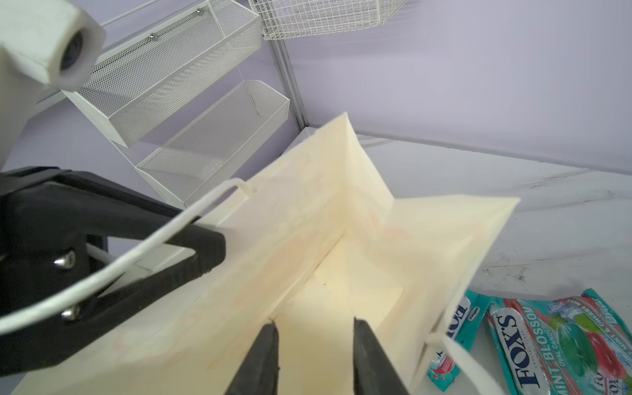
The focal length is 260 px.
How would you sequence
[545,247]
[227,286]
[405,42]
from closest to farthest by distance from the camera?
[227,286] < [545,247] < [405,42]

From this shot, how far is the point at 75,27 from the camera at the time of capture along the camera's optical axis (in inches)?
3.66

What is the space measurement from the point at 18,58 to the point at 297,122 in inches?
31.75

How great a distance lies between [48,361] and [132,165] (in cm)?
48.2

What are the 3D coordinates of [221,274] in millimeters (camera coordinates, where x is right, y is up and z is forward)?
(-62, -47, 169)

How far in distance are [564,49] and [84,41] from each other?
61.6 cm

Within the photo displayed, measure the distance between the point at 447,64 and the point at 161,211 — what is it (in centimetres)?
59.2

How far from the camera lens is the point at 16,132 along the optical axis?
108 millimetres

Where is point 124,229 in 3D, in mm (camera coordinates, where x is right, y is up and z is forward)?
(-81, -12, 109)

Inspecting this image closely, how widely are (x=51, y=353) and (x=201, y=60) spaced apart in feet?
1.39

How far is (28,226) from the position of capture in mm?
89

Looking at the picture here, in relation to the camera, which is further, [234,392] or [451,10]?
[451,10]

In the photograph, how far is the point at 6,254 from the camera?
0.09 m

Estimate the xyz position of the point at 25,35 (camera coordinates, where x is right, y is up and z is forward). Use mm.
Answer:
(-101, 53, 86)

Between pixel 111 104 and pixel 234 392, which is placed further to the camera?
pixel 111 104

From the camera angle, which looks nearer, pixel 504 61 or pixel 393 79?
pixel 504 61

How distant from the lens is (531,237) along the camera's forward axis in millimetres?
446

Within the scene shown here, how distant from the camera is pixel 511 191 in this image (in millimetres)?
508

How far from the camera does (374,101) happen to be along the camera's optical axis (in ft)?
2.25

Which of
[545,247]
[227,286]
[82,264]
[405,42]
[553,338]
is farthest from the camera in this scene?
[405,42]

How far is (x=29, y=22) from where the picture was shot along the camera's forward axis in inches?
3.37

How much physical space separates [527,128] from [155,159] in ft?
2.50

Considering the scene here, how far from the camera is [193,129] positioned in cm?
56.8
